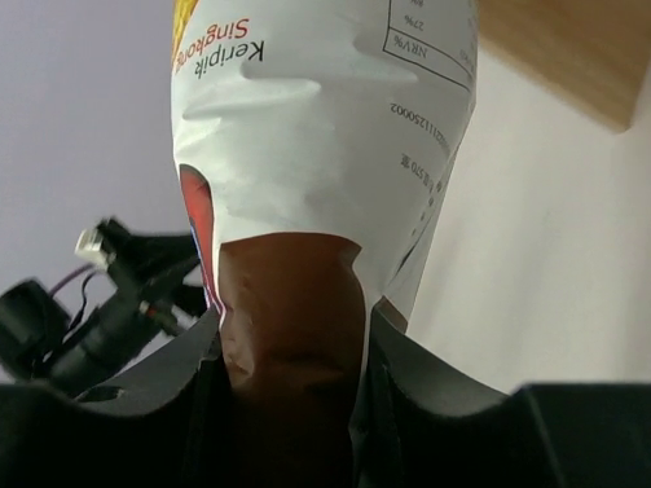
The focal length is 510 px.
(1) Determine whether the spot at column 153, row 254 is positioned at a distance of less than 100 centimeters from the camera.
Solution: Yes.
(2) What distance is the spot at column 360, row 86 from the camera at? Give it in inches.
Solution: Depth: 4.3 inches.
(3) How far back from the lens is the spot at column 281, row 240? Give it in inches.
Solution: About 3.8 inches from the camera.
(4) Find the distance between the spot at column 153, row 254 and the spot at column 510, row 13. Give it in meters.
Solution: About 0.344 meters apart.
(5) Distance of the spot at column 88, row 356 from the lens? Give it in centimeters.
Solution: The depth is 43.3 centimeters.
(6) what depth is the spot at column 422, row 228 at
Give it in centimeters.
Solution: Around 11.6 centimeters.
